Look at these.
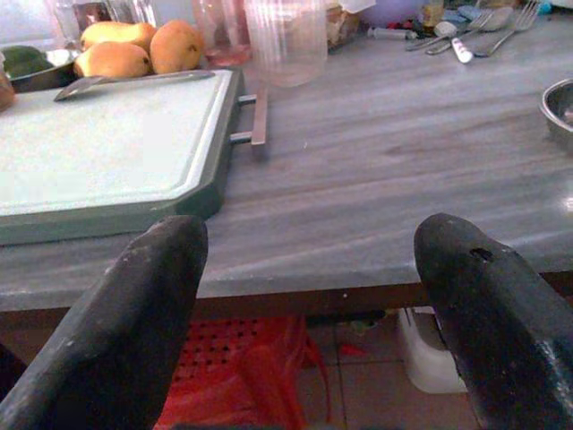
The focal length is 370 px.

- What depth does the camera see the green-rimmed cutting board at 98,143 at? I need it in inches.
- Approximately 11.8 inches.
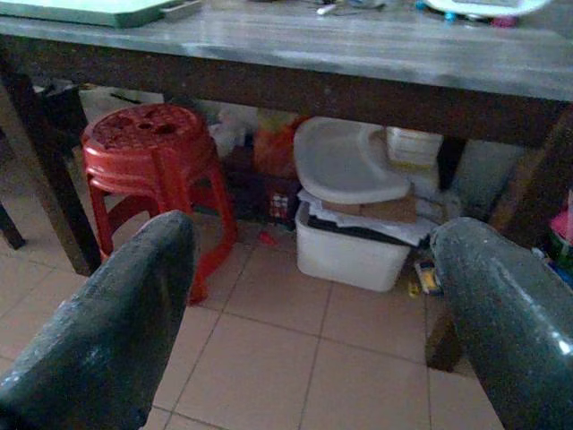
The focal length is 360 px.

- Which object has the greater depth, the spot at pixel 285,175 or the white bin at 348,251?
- The spot at pixel 285,175.
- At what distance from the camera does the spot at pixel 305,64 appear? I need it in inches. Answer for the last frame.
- Approximately 19.3 inches.
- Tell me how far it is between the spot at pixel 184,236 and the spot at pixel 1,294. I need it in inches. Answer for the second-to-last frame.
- Approximately 7.3 inches.
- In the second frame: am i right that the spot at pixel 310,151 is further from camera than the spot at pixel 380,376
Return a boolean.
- True
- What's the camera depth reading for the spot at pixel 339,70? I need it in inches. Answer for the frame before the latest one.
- Approximately 17.5 inches.
